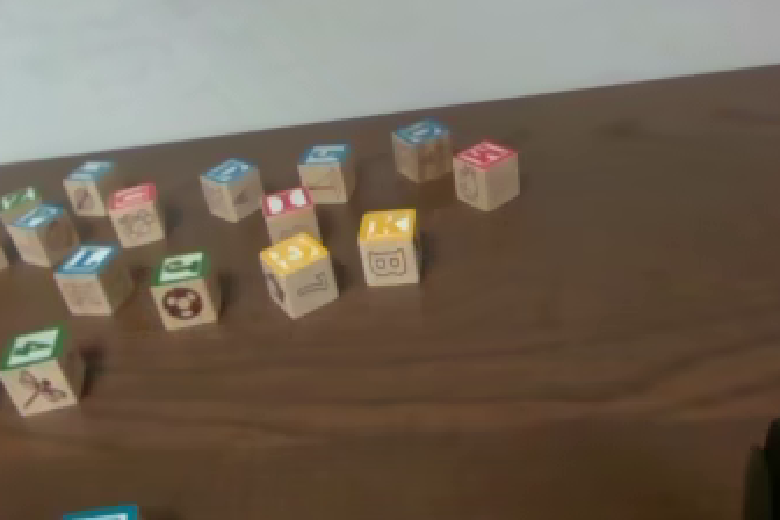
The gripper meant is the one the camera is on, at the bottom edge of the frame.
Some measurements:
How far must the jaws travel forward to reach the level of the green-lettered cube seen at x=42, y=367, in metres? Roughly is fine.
About 0.23 m.
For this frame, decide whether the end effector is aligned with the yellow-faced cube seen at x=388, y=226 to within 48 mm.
Nope.
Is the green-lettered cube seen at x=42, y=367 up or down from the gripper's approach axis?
Down.
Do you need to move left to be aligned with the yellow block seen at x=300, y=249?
Yep.
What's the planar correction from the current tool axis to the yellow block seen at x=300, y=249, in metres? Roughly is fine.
Left by 0.03 m and down by 0.11 m.
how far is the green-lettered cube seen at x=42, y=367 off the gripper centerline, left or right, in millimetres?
Left by 152 mm.
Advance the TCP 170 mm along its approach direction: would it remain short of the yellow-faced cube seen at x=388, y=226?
Yep.
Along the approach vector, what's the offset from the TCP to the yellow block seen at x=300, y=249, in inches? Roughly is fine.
About 12 in.
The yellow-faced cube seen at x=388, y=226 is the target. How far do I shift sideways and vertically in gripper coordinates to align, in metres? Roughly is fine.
Right by 0.02 m and down by 0.10 m.
